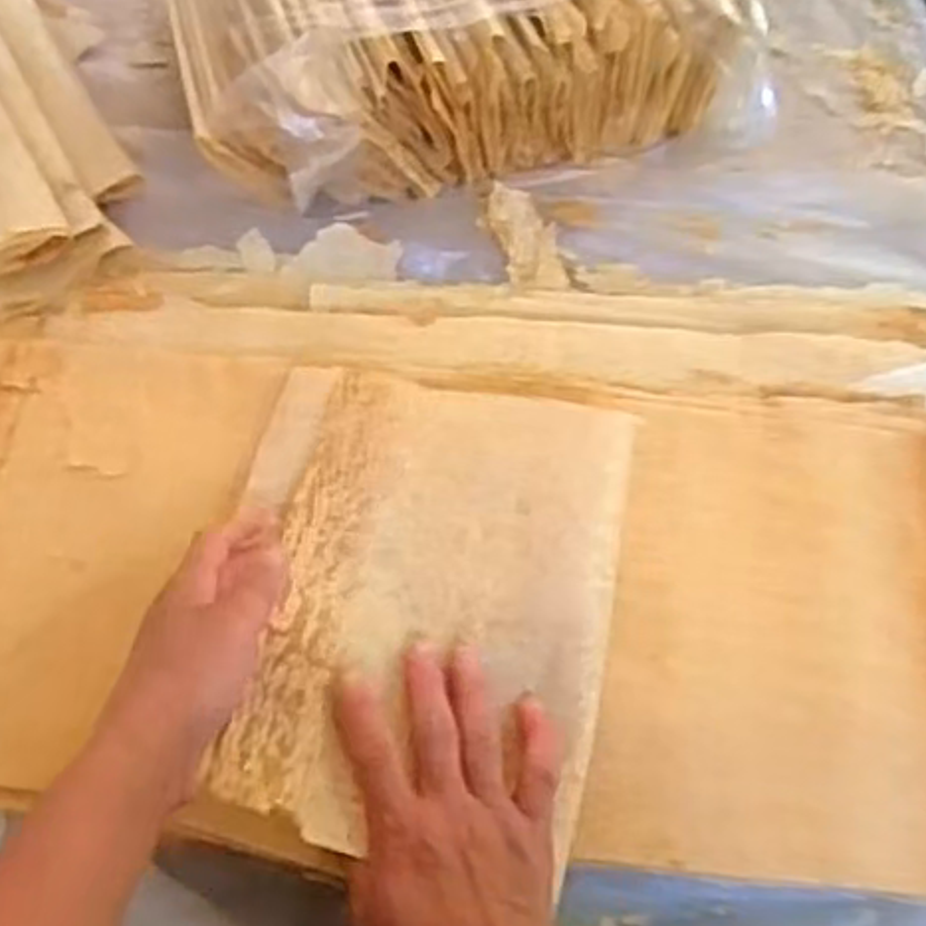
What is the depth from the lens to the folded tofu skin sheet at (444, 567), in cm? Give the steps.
Opposite edges: (420, 383), (354, 857)
True size across the line of sight: about 24.4 cm
Apparent size = sqrt((420 - 354)^2 + (857 - 383)^2) = 479 px
Focal length: about 1170 px
Depth = focal length * true size / apparent size = 1170 * 24.4 / 479 = 59.6 cm
